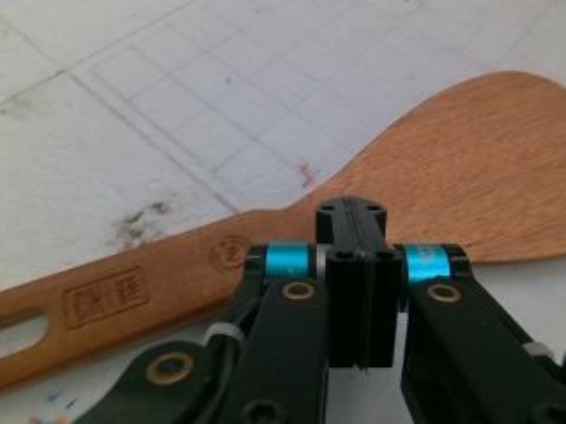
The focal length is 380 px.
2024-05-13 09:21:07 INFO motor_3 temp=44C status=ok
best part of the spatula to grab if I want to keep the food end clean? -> Grip it by the handle.
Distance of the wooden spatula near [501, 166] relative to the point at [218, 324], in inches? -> 3.8in
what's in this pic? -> A black robot gripper with blue metallic parts is over a wooden spatula lying on a white, marked surface with a faint grid.
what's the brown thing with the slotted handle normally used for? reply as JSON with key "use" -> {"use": "stirring, turning or serving food while cooking"}
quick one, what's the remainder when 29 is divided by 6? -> 5
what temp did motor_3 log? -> 44 °C
